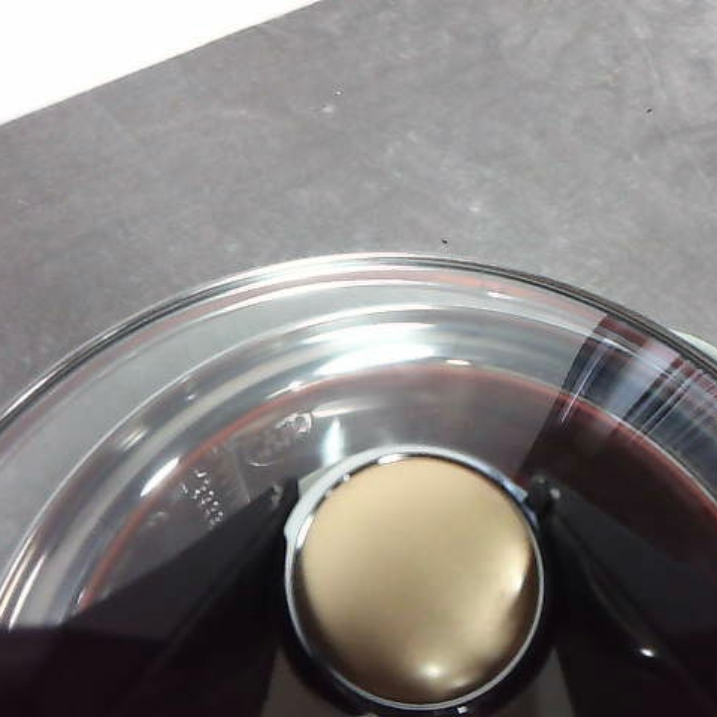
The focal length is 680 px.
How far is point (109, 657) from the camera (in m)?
0.063
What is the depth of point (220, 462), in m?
0.173
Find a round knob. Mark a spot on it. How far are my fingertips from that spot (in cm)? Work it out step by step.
Where the fingertips would meet: at (413, 496), depth ≈ 13.3 cm
Round knob: at (418, 575), depth ≈ 10.0 cm
Forward = object depth - fingertip depth = 10.0 - 13.3 = -3.3 cm
Right of the fingertips ≈ 0.1 cm
Down from the fingertips ≈ 0.5 cm
Distance = √(forward² + right² + down²) = √((-3.3)² + 0.1² + 0.5²) = 3.3 cm
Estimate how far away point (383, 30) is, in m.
0.593
